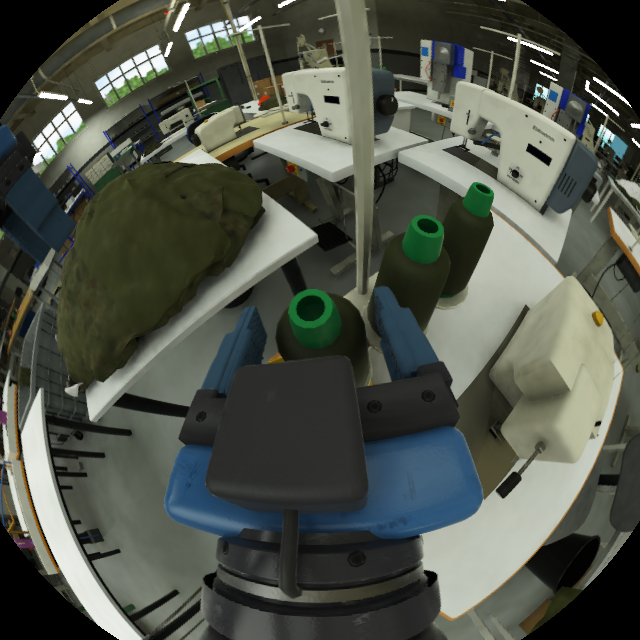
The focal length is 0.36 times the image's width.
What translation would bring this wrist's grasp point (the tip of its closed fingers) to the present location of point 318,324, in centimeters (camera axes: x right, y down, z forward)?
(0.1, 0.7, -4.2)

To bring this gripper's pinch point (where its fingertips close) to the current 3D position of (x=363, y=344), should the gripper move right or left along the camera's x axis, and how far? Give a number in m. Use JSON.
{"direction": "right", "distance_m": 0.030}

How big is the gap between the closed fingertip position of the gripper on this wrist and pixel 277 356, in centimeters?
25.7

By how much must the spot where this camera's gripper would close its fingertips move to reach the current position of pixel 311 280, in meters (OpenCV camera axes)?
(-0.050, -0.236, 1.216)

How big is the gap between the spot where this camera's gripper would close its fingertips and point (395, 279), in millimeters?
66

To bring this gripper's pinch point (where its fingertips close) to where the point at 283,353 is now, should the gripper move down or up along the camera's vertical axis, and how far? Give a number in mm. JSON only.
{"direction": "down", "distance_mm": 27}

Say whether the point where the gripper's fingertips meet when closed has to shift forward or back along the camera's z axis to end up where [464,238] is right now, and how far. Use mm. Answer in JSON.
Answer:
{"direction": "forward", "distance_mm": 30}

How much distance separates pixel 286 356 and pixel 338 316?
43mm

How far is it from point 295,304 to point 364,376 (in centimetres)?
11.8

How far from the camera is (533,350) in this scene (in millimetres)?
200

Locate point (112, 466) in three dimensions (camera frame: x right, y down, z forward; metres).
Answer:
(-1.630, 1.151, 0.976)

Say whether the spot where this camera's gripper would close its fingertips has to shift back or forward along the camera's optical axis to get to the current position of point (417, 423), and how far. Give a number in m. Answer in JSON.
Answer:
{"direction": "back", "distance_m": 0.101}

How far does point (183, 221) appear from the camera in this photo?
328mm

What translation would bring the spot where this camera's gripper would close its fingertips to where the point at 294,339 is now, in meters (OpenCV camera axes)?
(-0.014, 0.017, -0.017)

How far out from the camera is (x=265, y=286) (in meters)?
1.406

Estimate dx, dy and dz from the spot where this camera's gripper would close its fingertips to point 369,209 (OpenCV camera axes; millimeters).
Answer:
(45, -91, 20)

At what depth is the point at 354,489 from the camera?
1.16 inches

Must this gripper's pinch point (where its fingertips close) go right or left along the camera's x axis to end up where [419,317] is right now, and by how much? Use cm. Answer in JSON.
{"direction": "right", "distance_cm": 9.4}

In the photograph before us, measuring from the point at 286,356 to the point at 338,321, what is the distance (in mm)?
41

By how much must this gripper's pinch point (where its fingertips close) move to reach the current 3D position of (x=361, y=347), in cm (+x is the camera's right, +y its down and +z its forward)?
(2.8, 2.2, -1.5)
